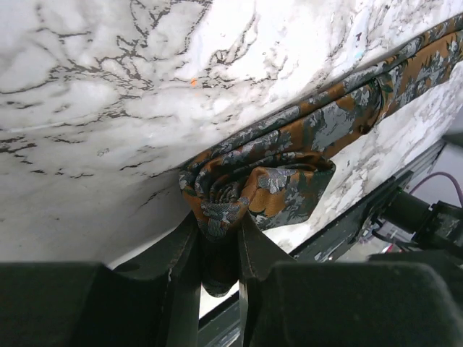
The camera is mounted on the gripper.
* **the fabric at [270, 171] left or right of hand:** right
